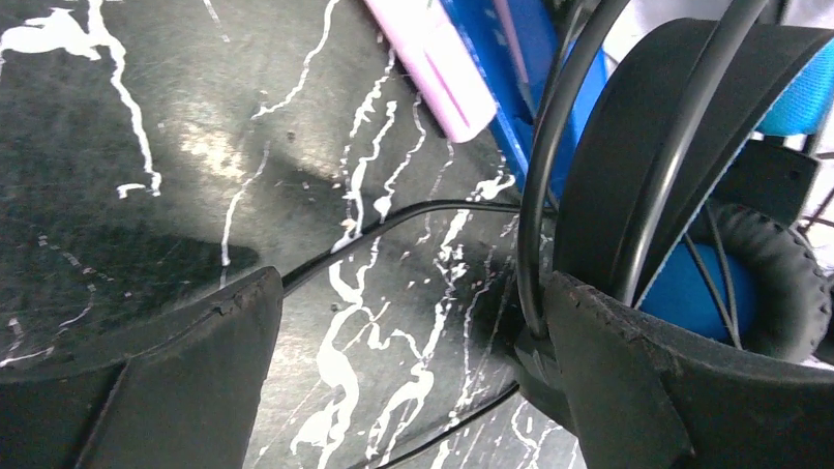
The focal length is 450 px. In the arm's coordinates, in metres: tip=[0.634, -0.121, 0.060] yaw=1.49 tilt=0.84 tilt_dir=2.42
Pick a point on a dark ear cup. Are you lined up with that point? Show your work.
Dark ear cup: at (767, 246)
Going straight down, the gripper lands at: (361, 250)
Error right in the image ≈ 0.152 m
Error up in the image ≈ -0.002 m
Image right, in the arm's axes = (cos(yaw), sin(yaw)) = (cos(1.49), sin(1.49)) = (0.081, 0.997)
Image up, in the arm's axes = (-sin(yaw), cos(yaw)) = (-0.997, 0.081)
Move = error right * image right + error up * image up = 0.152 * (0.081, 0.997) + (-0.002) * (-0.997, 0.081) = (0.014, 0.151) m
Target = tip + move = (0.634, -0.121) + (0.014, 0.151) = (0.648, 0.030) m
Distance to move = sqrt(0.014^2 + 0.151^2) = 0.152 m
Lined up (within 0.02 m)? 0.152 >= 0.02, so no
